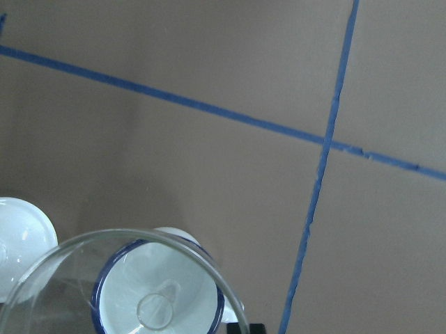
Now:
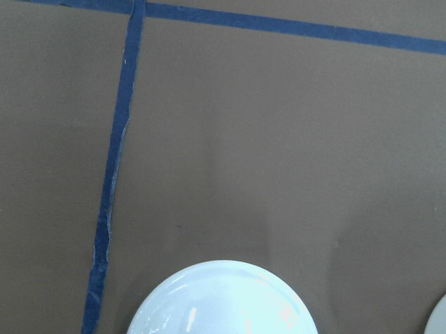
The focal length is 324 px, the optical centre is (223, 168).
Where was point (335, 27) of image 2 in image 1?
[108, 79]
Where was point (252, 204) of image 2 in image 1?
[39, 171]
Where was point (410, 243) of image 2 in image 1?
[126, 205]
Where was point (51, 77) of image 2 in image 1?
out of view
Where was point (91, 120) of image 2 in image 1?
out of view
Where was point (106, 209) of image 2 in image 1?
out of view
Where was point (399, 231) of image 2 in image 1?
[121, 197]
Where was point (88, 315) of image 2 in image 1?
out of view
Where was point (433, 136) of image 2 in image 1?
[153, 149]
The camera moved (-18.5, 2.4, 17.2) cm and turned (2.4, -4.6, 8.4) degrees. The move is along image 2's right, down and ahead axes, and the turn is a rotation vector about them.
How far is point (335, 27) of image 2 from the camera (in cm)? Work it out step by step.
In image 1: (108, 79)
Lens distortion: small
Without the rotation = (108, 79) rotated by (-2.4, 4.6, -8.4) degrees = (127, 111)
Parallax in x = 127 - 335 = -208 px
Pixels from centre = 127 - 223 = -96 px
Depth = (focal length * move right - pixels from centre * move ahead) / parallax = (324 * (-18.5) - (-96) * 17.2) / (-208) = (-5994 - (-1651.2)) / (-208) = -4342.8 / (-208) = 20.9 cm
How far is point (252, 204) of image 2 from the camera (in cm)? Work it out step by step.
In image 1: (39, 171)
Lens distortion: small
Without the rotation = (39, 171) rotated by (-2.4, 4.6, -8.4) degrees = (75, 208)
Parallax in x = 75 - 252 = -177 px
Pixels from centre = 75 - 223 = -148 px
Depth = (focal length * move right - pixels from centre * move ahead) / parallax = (324 * (-18.5) - (-148) * 17.2) / (-177) = (-5994 - (-2545.6)) / (-177) = -3448.4 / (-177) = 19.5 cm
